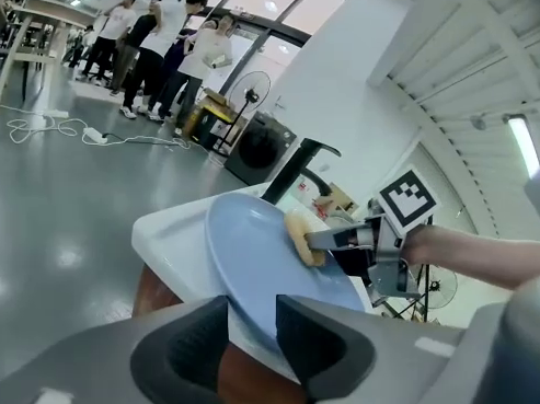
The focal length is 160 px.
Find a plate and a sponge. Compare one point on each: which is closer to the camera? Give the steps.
Plate: at (260, 266), depth ≈ 15.1 cm
Sponge: at (298, 227), depth ≈ 25.3 cm
Depths: 15.1 < 25.3
Closer: plate
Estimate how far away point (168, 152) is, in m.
1.426
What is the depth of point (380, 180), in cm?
213.6
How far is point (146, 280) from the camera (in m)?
0.180
